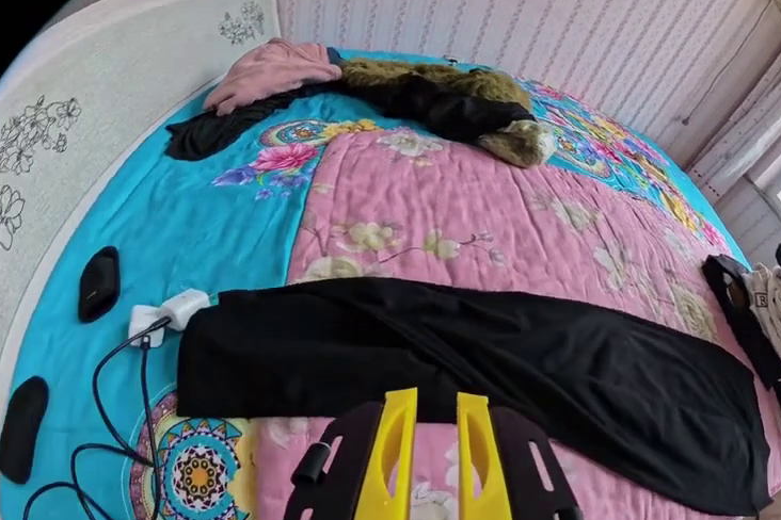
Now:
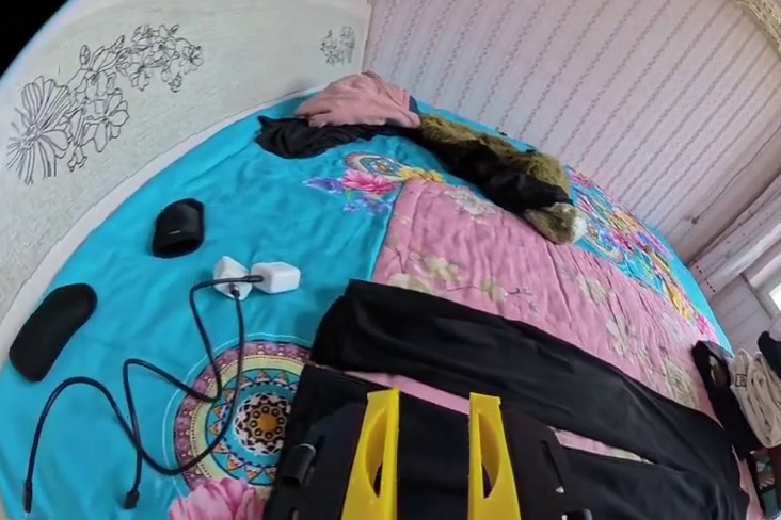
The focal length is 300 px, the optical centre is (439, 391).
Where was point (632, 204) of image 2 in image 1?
[613, 110]
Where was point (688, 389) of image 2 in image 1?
[703, 316]
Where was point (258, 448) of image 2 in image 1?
[197, 504]
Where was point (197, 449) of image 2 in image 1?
[150, 515]
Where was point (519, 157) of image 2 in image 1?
[461, 80]
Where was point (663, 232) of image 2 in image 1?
[652, 137]
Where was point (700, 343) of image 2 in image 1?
[711, 258]
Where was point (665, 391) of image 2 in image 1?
[675, 323]
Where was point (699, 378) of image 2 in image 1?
[714, 300]
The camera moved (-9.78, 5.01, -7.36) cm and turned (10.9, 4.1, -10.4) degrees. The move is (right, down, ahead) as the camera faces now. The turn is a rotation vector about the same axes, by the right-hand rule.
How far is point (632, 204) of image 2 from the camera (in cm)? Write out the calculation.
In image 1: (613, 110)
Lens distortion: too large to triangulate
Depth ≈ 166.7 cm
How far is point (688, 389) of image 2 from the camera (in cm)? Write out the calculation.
In image 1: (703, 316)
Lens distortion: too large to triangulate
Depth ≈ 72.1 cm
